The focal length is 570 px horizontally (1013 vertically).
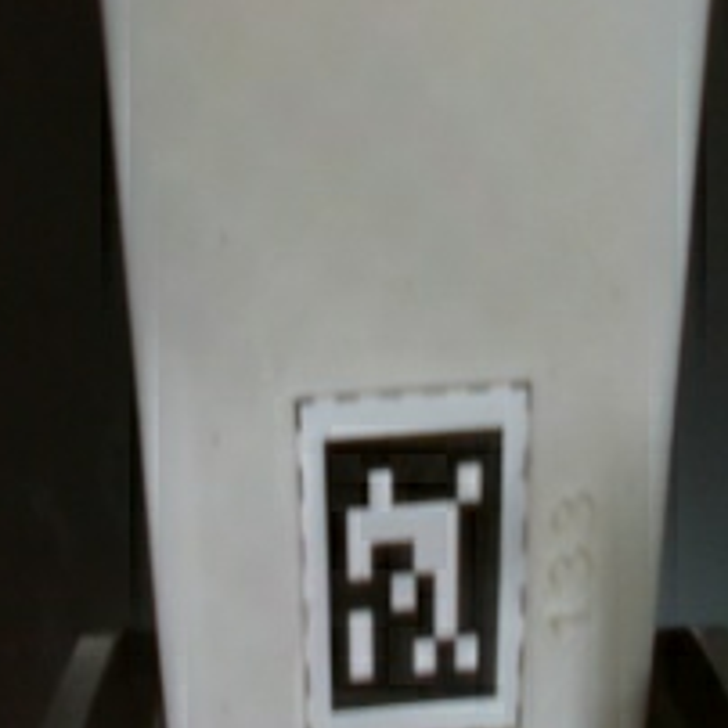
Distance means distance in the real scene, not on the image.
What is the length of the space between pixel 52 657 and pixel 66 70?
14.3 cm

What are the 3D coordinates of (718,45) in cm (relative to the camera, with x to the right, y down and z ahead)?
(13.9, -7.0, 22.3)

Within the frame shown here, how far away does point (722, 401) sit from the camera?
25.0cm

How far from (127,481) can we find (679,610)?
250 millimetres

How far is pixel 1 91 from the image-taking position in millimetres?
210

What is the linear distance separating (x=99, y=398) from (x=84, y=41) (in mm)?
78

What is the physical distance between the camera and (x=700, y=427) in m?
0.251

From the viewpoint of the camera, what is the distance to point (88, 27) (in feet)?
0.682

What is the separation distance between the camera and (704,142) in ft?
0.751

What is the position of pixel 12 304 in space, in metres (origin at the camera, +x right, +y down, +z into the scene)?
(-0.138, -0.013, 0.224)

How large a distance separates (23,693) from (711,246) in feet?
1.039

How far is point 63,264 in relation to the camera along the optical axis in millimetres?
222

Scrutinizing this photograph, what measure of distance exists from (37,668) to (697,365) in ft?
0.976

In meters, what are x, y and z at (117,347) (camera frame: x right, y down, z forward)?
(-0.099, -0.004, 0.230)

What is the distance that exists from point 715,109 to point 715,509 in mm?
101

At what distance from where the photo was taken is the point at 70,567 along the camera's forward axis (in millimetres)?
245

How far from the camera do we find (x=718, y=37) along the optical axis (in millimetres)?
222

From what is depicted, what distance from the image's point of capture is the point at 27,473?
0.777 feet
